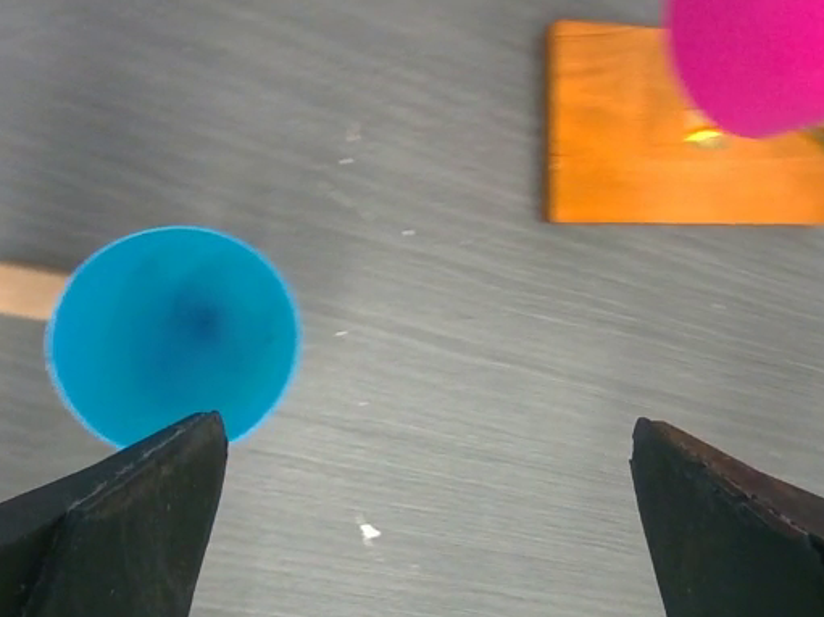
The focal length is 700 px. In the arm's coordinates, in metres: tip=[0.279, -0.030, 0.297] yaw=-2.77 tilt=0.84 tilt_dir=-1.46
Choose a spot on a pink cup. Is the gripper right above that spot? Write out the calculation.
Pink cup: pixel (816, 33)
Spot straight below the gripper: (304, 341)
Gap right in the image: about 0.129 m
Gap up in the image: about 0.105 m
Image right, in the arm's axes = (cos(yaw), sin(yaw)) = (cos(-2.77), sin(-2.77)) = (-0.932, -0.363)
Image up, in the arm's axes = (-sin(yaw), cos(yaw)) = (0.363, -0.932)
Move = gap right * image right + gap up * image up = 0.129 * (-0.932, -0.363) + 0.105 * (0.363, -0.932) = (-0.082, -0.145) m
Target = tip + move = (0.279, -0.030) + (-0.082, -0.145) = (0.197, -0.175) m
Distance to move = sqrt((-0.082)^2 + (-0.145)^2) = 0.167 m
Lined up (within 0.02 m)? 0.167 >= 0.02, so no
